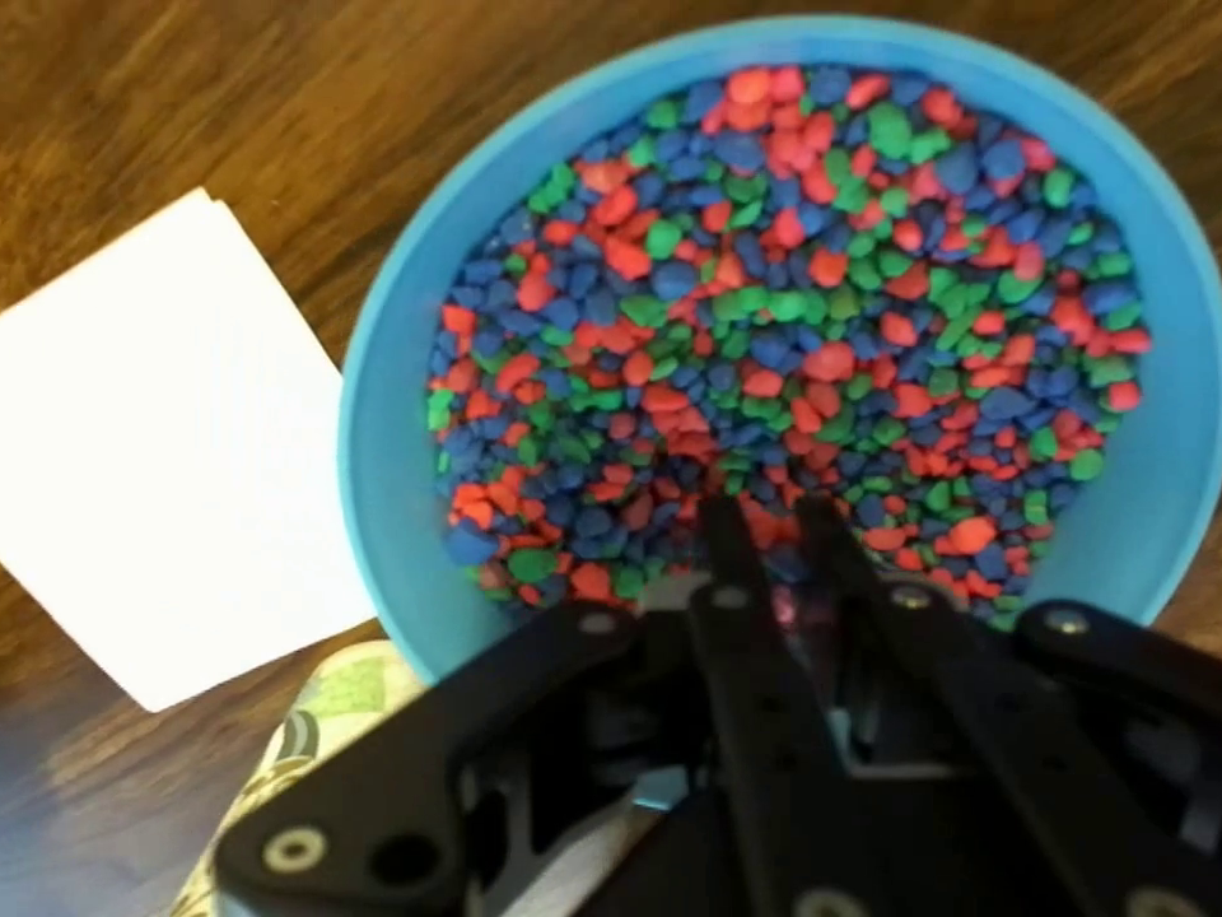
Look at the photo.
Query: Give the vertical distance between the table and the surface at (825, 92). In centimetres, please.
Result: It's 5.6cm up.
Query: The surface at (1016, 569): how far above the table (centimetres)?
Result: Its height is 4.4cm.
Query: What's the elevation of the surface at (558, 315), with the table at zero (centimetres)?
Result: It's 4.6cm up.
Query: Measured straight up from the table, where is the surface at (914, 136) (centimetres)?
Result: Its height is 5.6cm.
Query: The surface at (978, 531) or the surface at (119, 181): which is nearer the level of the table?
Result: It's the surface at (119, 181).
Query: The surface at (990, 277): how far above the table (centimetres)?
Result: Its height is 4.2cm.
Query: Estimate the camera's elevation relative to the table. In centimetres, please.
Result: The camera is at 22.6cm.
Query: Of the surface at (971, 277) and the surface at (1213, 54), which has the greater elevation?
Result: The surface at (971, 277) is higher.
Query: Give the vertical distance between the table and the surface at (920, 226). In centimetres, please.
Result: Its height is 4.6cm.
